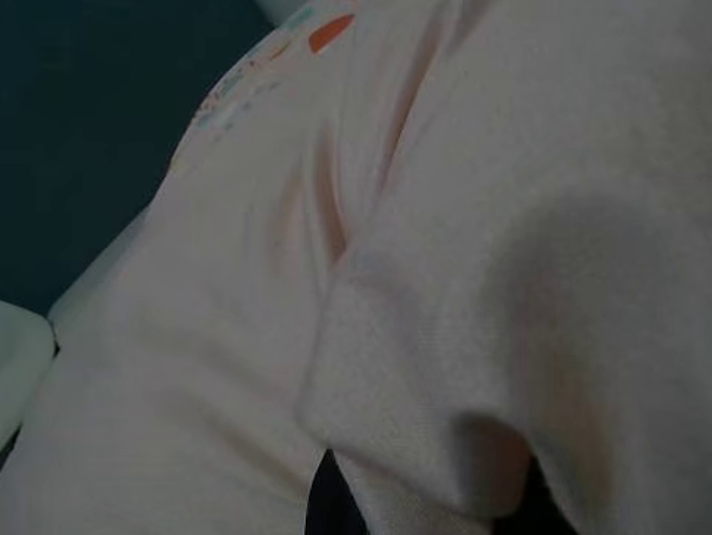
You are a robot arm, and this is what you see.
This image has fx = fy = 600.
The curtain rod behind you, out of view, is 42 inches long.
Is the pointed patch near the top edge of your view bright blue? No, it's orange-red
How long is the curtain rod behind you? 42 inches
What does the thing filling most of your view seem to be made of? Soft cloth
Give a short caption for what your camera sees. Close-up of pale fabric in dim light
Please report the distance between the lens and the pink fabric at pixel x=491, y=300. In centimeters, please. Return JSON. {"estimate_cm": 6.0}
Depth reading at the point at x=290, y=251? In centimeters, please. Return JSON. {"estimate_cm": 13.2}
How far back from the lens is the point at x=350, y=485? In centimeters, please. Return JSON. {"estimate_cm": 6.9}
